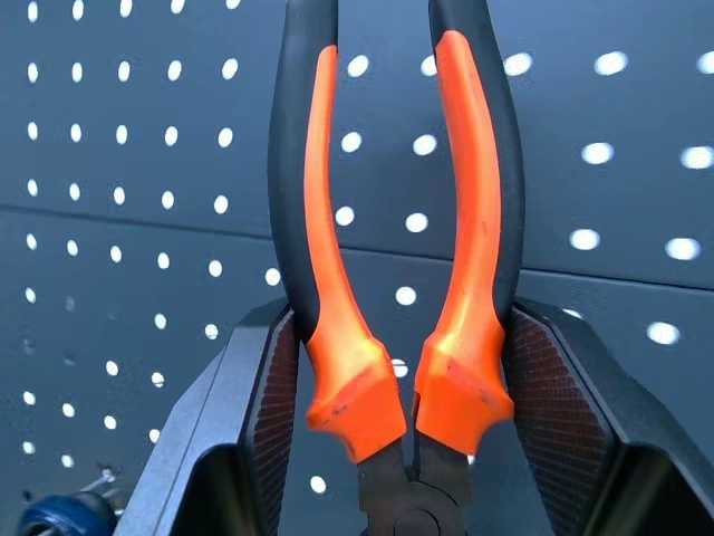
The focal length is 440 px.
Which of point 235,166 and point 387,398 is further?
point 235,166

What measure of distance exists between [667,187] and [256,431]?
4.90 inches

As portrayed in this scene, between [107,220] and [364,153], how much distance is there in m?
0.111

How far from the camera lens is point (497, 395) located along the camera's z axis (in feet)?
0.262

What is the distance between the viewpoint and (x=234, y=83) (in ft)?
0.517

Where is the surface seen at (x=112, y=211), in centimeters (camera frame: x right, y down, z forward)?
(-9.8, -2.2, 17.8)

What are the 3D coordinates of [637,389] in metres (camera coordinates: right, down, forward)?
(0.043, 0.019, 0.065)

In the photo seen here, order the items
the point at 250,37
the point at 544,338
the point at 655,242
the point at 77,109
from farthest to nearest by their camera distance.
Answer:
1. the point at 77,109
2. the point at 250,37
3. the point at 655,242
4. the point at 544,338

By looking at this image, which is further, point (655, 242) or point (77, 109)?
point (77, 109)

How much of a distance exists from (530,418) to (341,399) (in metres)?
0.036

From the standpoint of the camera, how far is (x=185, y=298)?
169 mm

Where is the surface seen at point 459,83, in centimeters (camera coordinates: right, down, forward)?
(2.0, -3.4, 8.1)

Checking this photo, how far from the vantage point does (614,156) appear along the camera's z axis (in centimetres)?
12.3

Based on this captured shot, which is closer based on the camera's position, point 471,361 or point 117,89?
point 471,361

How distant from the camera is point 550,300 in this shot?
13.1 centimetres

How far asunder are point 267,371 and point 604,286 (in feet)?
0.339

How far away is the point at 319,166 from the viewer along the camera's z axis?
0.274 ft

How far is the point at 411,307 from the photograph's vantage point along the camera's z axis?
0.144m

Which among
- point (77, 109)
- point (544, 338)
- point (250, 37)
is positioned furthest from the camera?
point (77, 109)

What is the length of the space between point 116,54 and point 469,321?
0.576ft

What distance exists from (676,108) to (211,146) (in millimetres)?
147

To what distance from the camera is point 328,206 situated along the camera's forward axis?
0.275 feet

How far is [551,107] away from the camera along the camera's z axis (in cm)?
12.7
